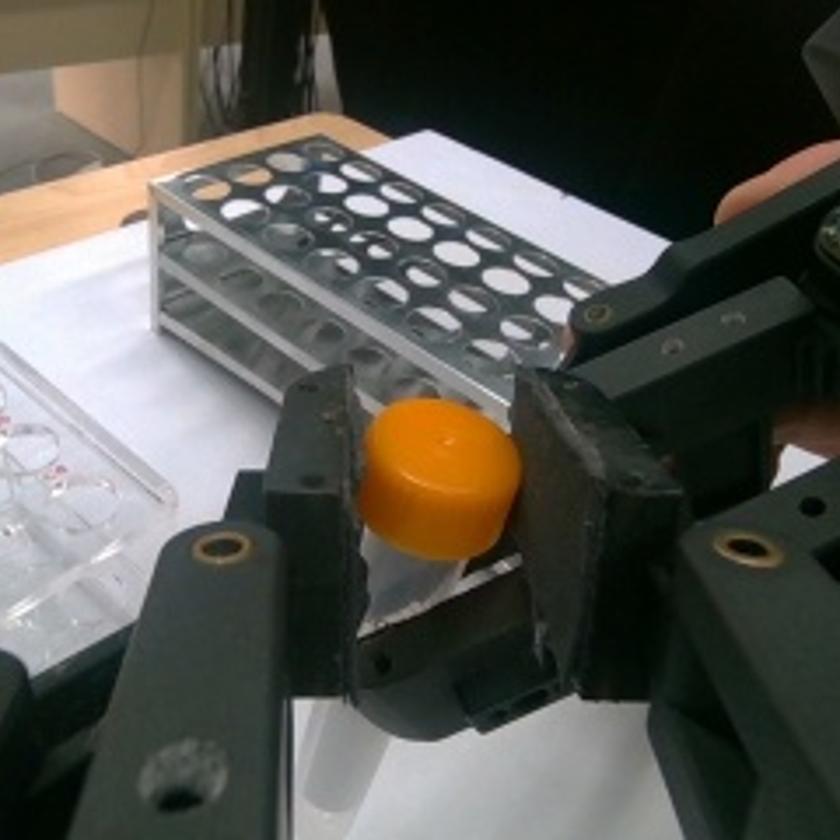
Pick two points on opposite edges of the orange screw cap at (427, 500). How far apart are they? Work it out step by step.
True span ≈ 2.1 cm
Edges: (410, 554), (459, 408)
Apparent span = √((459 - 410)² + (554 - 408)²) = 154 px
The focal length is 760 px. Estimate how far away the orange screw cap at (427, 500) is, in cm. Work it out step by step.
Distance = focal length × true span / apparent span = 760 × 2.1 / 154 = 10.4 cm
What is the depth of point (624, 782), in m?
0.222
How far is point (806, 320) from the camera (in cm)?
11.9
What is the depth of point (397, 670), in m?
0.103
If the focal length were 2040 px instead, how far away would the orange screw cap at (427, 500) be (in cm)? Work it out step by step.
Distance = focal length × true span / apparent span = 2040 × 2.1 / 154 = 27.8 cm
